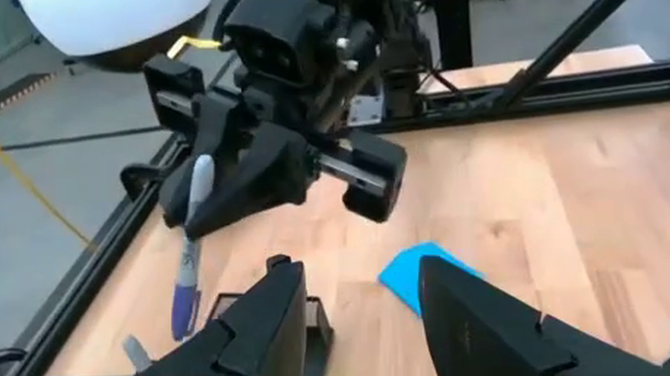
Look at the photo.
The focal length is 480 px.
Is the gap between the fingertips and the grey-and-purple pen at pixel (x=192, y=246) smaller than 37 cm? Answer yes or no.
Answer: Yes
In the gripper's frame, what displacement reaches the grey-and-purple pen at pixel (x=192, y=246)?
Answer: 7.9 cm to the left, then 6.5 cm down, then 14.0 cm forward
